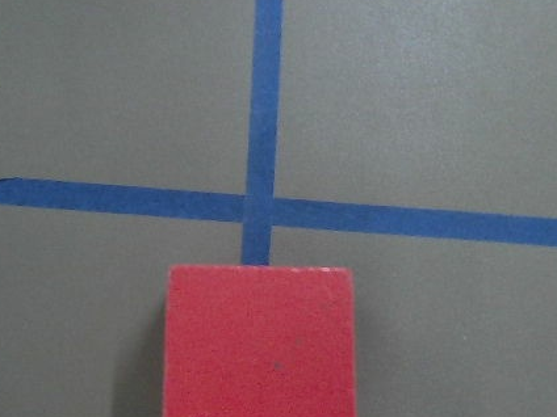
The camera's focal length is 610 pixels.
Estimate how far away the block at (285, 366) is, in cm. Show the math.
Physical size ≈ 4.8 cm
Edges: (166, 366), (352, 366)
Size in the image = 352 - 166 = 186 px
Depth = focal length · physical size / size in the image = 610 · 4.8 / 186 = 15.7 cm
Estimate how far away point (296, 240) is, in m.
0.212
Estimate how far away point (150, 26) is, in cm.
22.3
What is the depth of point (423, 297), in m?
0.209
